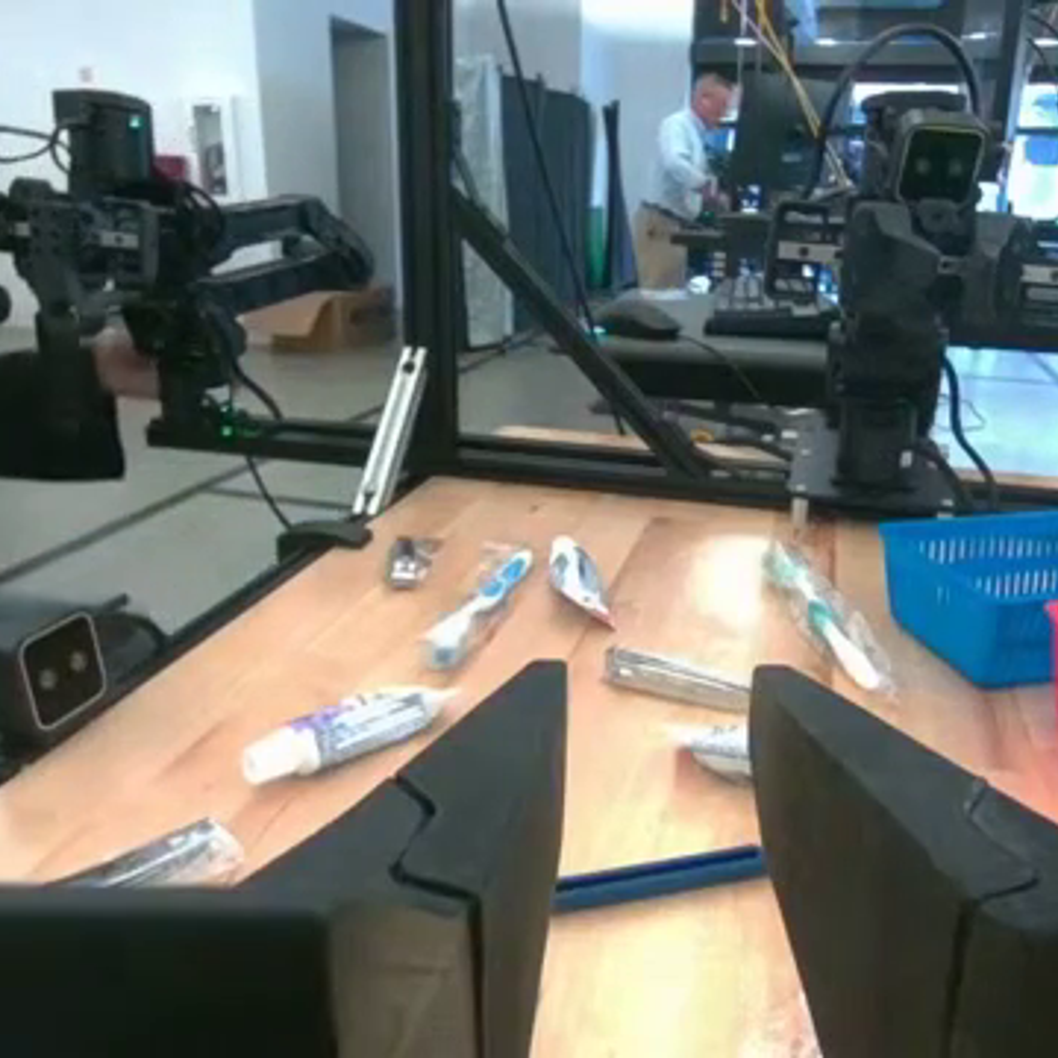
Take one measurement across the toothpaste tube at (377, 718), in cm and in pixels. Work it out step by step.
Physical size ~ 10.0 cm
Endpoints: (242, 768), (451, 691)
Size in the image = sqrt((451 - 242)**2 + (768 - 691)**2) = 223 px
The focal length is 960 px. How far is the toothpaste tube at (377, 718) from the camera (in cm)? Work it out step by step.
Distance = focal length * physical size / size in the image = 960 * 10.0 / 223 = 43.0 cm
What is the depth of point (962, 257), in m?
0.547
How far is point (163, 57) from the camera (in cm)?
399.8
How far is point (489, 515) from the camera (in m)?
0.728
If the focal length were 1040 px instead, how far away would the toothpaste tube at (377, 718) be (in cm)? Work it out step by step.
Distance = focal length * physical size / size in the image = 1040 * 10.0 / 223 = 46.6 cm
